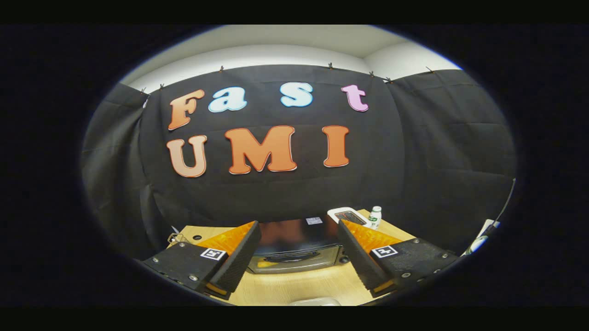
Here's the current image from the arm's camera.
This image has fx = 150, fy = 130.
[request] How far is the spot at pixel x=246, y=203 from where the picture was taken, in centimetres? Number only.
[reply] 86.1
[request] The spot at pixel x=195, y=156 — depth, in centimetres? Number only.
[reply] 78.3
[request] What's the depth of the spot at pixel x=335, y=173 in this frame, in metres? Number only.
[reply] 0.917
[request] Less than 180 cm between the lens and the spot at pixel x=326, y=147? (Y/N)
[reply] Y
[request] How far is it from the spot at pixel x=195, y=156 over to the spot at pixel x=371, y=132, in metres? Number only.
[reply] 1.181
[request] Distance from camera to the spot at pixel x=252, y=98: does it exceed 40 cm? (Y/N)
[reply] Y
